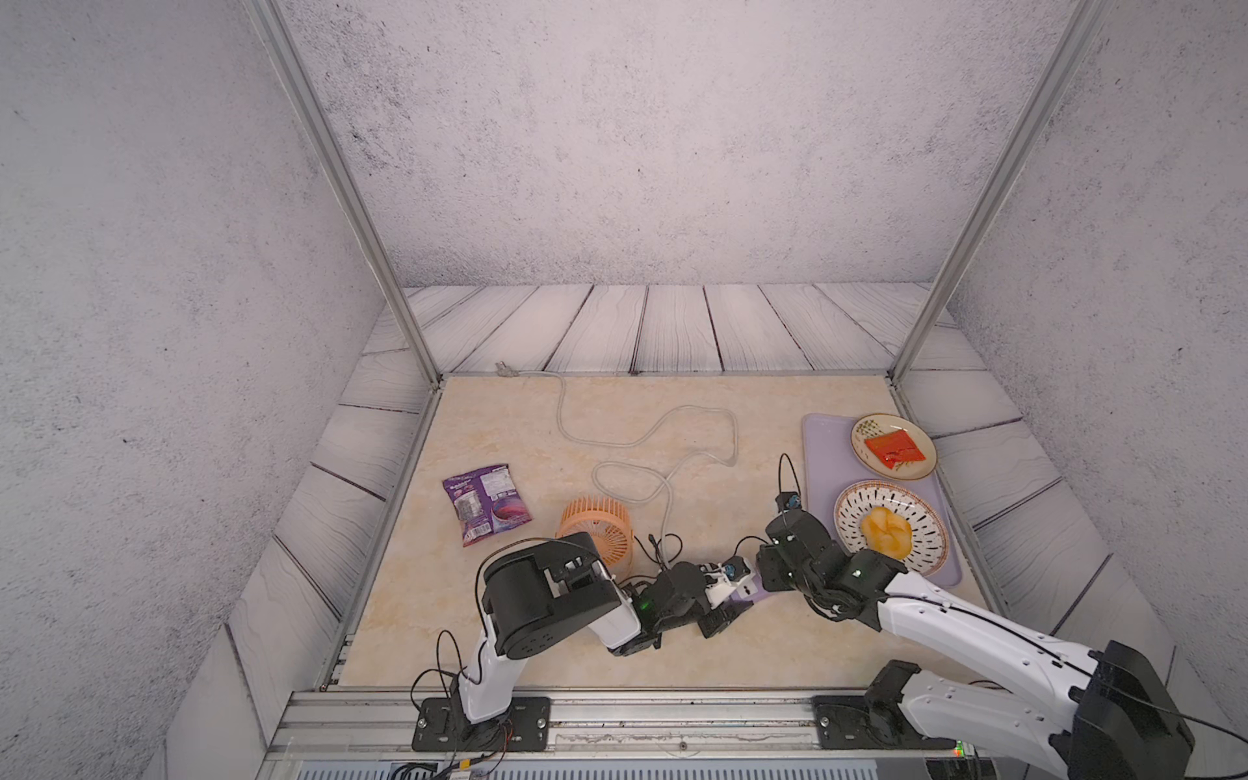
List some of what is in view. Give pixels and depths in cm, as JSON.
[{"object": "red food piece", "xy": [894, 448], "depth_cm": 105.9}, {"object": "purple snack bag", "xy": [488, 501], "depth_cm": 97.1}, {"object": "plate with red food", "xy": [893, 447], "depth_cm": 105.9}, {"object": "grey power strip cord", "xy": [617, 476], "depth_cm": 104.5}]
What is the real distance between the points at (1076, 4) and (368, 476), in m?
1.41
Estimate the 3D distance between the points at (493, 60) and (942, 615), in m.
0.97
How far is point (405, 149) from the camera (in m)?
0.86
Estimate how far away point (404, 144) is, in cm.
86.2
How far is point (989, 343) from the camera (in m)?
0.95
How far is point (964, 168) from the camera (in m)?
0.89
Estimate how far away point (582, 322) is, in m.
1.15
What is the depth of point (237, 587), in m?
0.67
